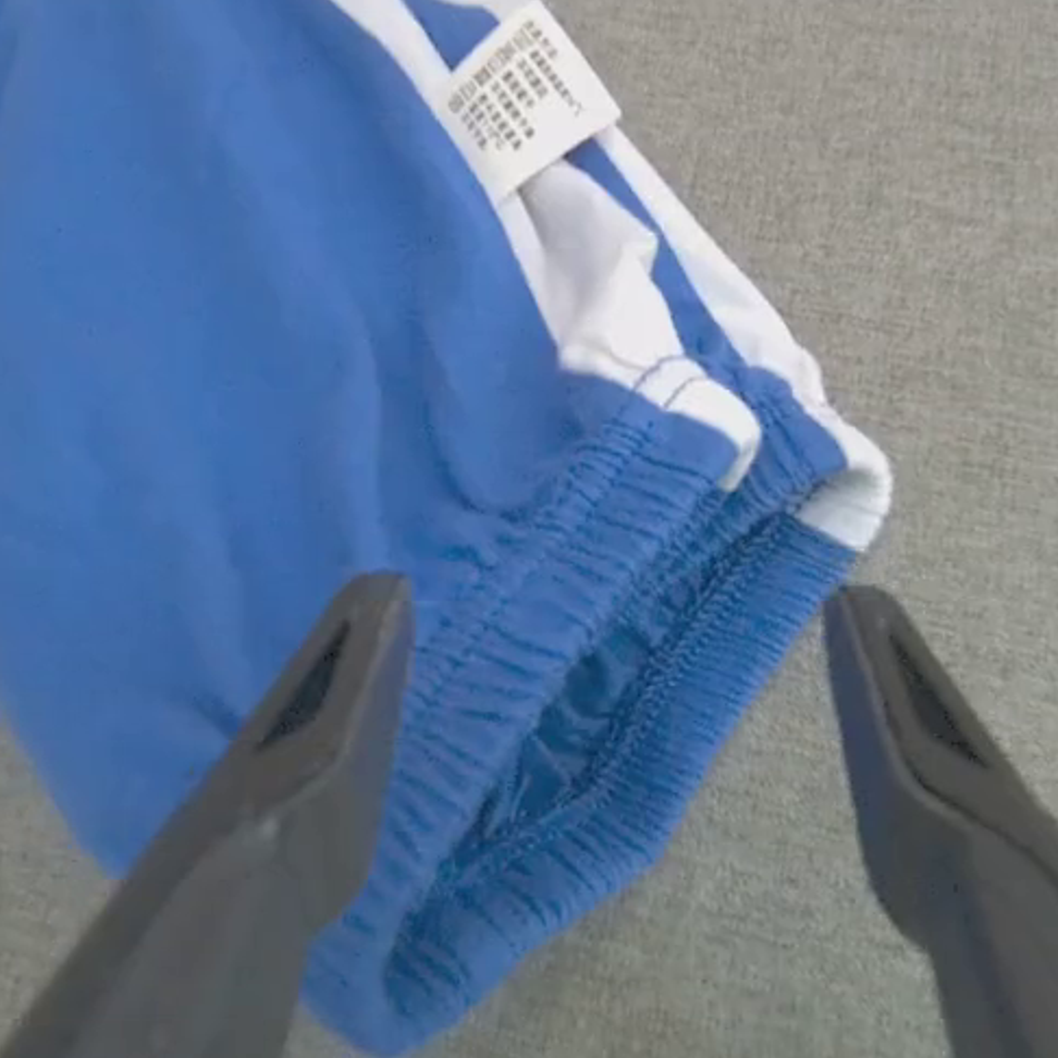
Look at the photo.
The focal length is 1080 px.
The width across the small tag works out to 24 mm.
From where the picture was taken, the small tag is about 180 mm away.
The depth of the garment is 177 mm.
